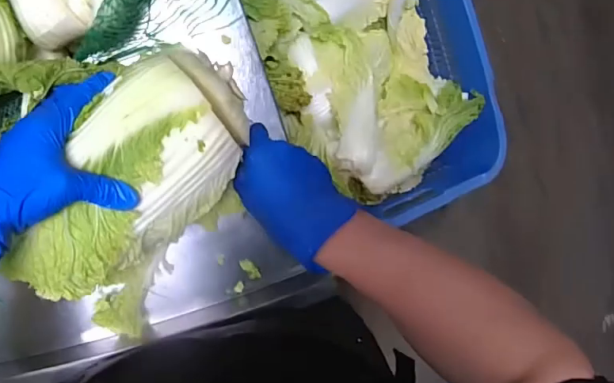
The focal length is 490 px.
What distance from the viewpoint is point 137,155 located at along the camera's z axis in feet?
1.100

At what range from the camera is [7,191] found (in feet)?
0.927

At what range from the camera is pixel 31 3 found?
324 millimetres

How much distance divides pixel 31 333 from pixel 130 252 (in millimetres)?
203

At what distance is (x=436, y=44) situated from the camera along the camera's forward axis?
918 mm

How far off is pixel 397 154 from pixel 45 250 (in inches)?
25.06

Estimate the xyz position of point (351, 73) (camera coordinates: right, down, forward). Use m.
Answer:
(0.081, -0.200, 0.828)

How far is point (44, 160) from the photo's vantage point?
30.0 cm

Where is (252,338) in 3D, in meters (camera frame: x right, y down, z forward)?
(-0.042, 0.127, 0.409)

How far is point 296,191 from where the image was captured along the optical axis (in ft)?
1.319

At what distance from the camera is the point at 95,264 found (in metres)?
0.345

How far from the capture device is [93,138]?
330 millimetres

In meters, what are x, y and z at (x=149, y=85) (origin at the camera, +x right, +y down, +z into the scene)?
(-0.116, -0.079, 0.345)

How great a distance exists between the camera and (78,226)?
0.332 metres
